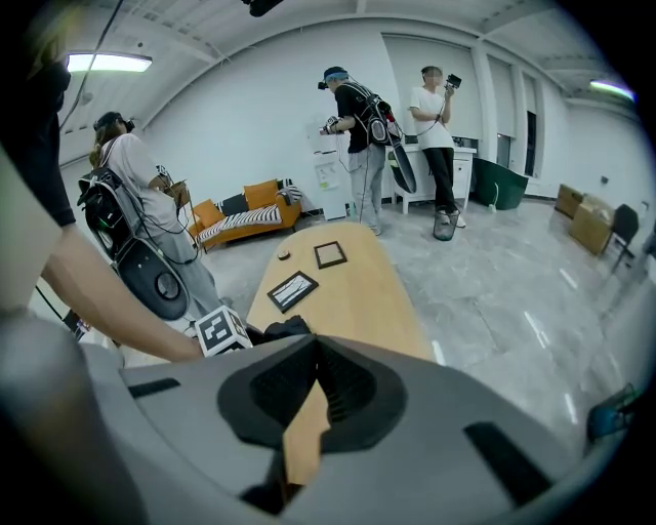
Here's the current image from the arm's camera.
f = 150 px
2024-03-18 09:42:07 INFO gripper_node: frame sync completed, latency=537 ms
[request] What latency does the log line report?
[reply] The log reports a latency of 537 ms.
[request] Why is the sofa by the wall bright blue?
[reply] It isn't blue; it's orange.
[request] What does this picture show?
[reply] It shows a wide fisheye view of a bright white room where several people, some wearing headgear and backpack-like equipment, stand around while a gripper points at a light wooden table.
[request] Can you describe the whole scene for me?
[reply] A gray gripper with black fingers fills the bottom of the view, facing a light wooden table with two dark-framed rectangular items and a small round dark object on it. Behind it are people with headgear and wearable equipment, one in a white shirt holding up a dark device, and an orange sofa with cushions against a white wall. Cardboard boxes and a dark chair are off to the right on a shiny gray floor.
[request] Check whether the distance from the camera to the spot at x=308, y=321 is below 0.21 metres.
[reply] no
